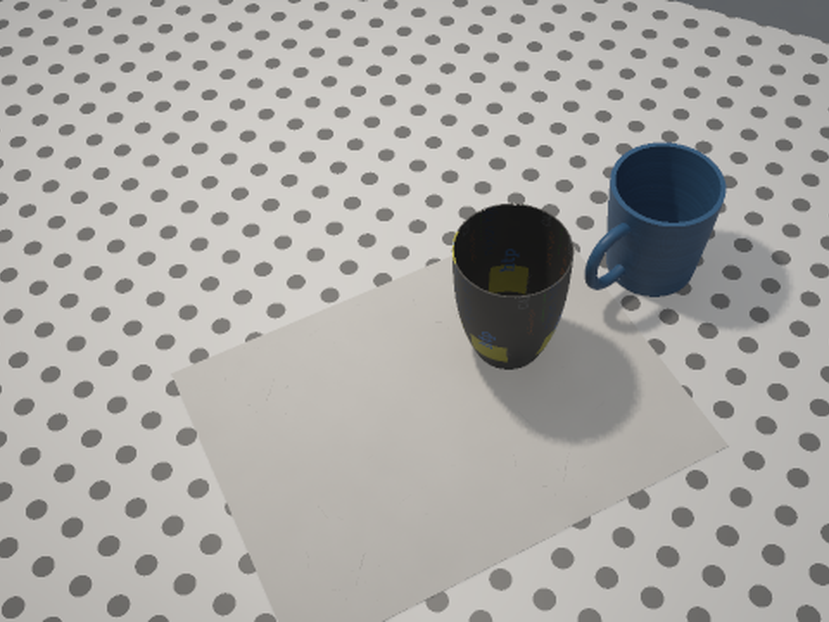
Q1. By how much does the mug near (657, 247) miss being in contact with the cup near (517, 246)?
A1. 23 millimetres

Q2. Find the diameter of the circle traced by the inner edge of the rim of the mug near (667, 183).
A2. 81 millimetres

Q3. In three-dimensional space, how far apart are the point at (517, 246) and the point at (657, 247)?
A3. 108 millimetres

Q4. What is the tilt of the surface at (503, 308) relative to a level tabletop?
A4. 89 deg

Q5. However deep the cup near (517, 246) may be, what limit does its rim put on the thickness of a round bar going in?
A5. 85 millimetres

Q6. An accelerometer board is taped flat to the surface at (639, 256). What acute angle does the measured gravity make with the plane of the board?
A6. 5 deg

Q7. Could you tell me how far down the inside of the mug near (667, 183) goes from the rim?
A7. 94 millimetres

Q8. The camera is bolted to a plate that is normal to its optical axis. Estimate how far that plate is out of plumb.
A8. 54 deg

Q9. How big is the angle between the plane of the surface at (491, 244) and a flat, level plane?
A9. 87 deg

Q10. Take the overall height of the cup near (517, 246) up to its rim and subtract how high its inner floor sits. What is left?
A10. 115 millimetres

